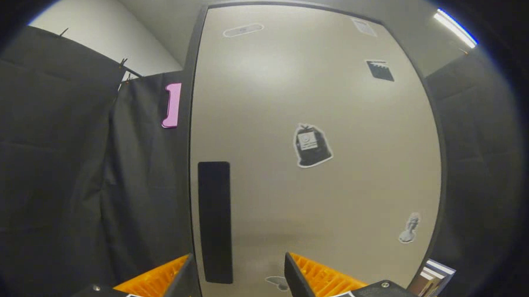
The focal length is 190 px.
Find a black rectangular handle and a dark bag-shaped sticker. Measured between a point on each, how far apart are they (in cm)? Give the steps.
Black rectangular handle: at (214, 215), depth ≈ 18.1 cm
Dark bag-shaped sticker: at (311, 146), depth ≈ 18.2 cm
Offset in the image plane ≈ 12.2 cm
Depth offset = 18.2 - 18.1 = 0.1 cm
Straight-line distance = √(offset in the image plane² + depth offset²) = √(12.2² + 0.1²) = 12.2 cm
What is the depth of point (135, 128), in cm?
90.9
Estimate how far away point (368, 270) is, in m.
0.171
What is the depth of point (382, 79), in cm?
17.7
